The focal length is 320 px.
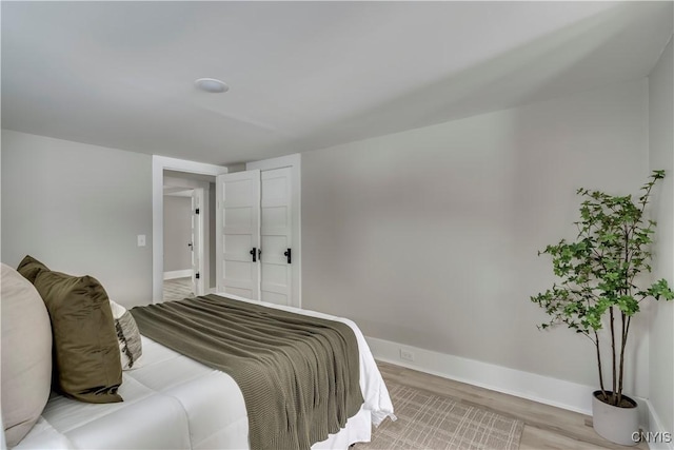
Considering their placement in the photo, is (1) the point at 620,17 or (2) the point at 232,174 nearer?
(1) the point at 620,17

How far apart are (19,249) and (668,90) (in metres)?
4.88

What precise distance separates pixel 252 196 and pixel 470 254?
2750mm

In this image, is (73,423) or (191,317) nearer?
(73,423)

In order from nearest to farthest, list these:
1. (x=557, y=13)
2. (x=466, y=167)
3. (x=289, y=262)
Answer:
(x=557, y=13)
(x=466, y=167)
(x=289, y=262)

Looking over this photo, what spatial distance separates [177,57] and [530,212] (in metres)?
2.54

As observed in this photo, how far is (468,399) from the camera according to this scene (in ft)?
7.83

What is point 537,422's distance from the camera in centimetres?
210

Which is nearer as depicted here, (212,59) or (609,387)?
(212,59)

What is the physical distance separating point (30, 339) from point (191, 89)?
1.62 meters

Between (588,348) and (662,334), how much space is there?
52 centimetres

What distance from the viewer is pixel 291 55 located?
5.52ft

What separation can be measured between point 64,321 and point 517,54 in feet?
7.81

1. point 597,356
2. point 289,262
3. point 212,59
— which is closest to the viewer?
point 212,59

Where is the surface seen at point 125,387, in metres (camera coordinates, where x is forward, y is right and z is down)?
(1.32, -0.87, 0.67)

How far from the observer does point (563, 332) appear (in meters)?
2.29

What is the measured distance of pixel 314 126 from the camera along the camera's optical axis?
2850mm

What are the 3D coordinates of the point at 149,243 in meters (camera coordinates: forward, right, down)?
(3.81, -2.25, 0.23)

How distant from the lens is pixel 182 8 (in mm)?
1325

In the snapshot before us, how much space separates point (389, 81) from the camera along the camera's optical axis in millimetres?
1986

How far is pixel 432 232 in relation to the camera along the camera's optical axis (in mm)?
2881

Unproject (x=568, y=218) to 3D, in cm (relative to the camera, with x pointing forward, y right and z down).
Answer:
(226, 164, -4)

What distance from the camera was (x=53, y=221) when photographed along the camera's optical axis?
310 cm
